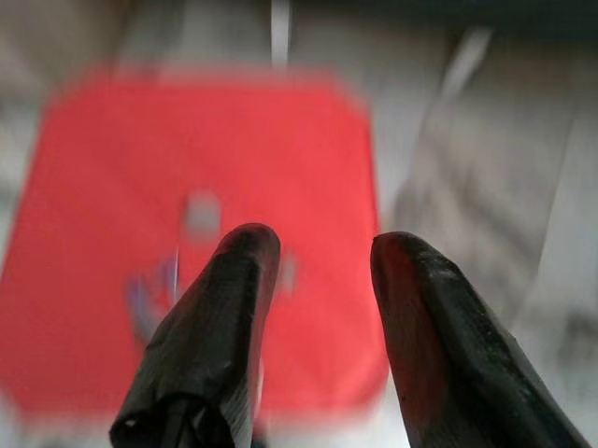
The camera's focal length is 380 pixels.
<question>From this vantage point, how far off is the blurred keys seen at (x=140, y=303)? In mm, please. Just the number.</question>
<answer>238</answer>
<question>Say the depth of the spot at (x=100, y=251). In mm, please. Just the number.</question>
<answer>251</answer>
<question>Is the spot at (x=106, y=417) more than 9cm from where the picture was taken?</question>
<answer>Yep.</answer>
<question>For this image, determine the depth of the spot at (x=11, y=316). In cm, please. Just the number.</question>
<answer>24</answer>
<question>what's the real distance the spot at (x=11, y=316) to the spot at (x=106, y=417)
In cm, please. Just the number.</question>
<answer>9</answer>
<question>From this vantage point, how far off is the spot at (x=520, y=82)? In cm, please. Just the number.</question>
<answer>89</answer>
